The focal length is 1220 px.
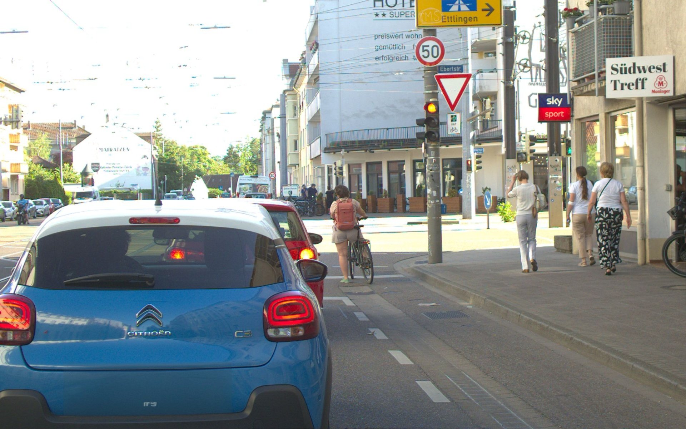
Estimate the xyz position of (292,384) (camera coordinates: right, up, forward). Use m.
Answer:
(-0.22, -0.78, 5.52)

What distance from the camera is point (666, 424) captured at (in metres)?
8.02

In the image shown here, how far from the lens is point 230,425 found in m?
5.45

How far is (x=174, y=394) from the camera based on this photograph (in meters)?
5.40

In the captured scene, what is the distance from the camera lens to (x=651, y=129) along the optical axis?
19543 millimetres

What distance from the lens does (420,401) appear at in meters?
9.14

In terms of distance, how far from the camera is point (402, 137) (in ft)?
245

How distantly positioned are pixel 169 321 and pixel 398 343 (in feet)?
24.4

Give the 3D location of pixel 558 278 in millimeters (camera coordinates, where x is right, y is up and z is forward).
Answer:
(3268, -1022, 18363)

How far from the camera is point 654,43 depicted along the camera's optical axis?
769 inches

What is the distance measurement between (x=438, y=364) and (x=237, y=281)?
574 cm

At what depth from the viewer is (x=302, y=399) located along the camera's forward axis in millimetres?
5480

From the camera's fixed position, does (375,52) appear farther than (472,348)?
Yes

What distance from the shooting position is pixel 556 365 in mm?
10773

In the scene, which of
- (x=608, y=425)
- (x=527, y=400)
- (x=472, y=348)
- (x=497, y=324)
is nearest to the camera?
(x=608, y=425)

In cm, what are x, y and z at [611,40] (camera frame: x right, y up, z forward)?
(439, 273, 1984)

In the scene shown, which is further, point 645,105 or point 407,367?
point 645,105

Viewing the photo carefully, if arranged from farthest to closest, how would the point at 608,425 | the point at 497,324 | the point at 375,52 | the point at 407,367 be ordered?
the point at 375,52 > the point at 497,324 > the point at 407,367 > the point at 608,425

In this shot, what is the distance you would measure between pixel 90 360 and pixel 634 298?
10.7 metres

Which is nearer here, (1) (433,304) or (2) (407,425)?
(2) (407,425)

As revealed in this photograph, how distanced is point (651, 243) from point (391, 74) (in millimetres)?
55795

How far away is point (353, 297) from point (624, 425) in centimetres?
1073

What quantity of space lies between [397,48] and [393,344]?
6303cm
